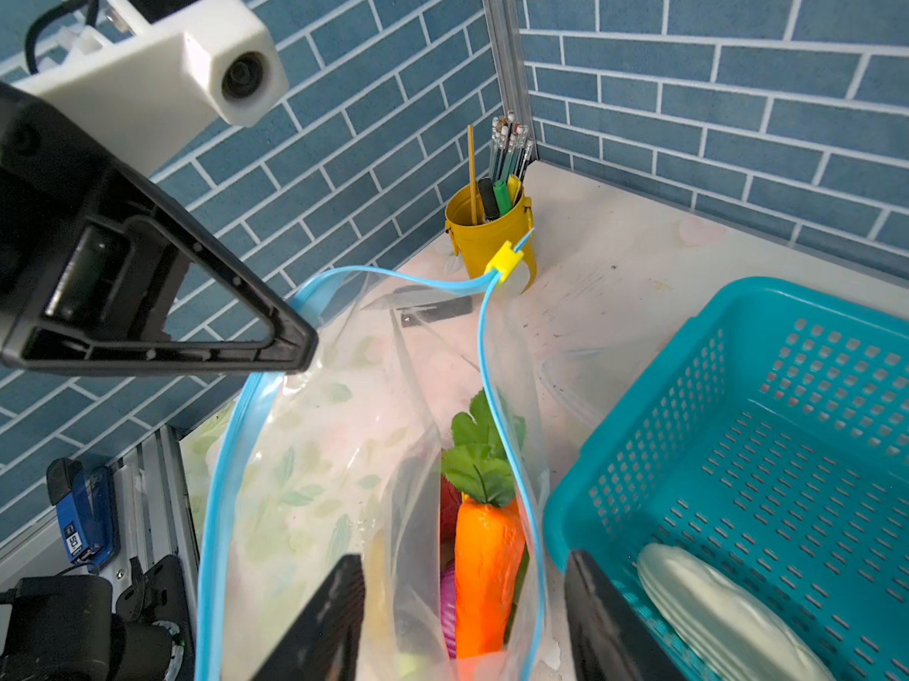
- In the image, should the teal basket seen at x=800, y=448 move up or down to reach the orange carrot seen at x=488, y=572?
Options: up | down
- down
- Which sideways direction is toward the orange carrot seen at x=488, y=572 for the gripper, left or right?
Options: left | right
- right
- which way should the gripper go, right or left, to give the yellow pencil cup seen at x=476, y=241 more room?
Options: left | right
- left
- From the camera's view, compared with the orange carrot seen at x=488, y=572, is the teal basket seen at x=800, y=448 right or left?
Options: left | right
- right
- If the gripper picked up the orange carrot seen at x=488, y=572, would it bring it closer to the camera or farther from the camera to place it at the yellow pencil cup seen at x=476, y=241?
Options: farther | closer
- farther
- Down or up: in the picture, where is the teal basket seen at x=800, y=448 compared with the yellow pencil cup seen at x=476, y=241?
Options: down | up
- down
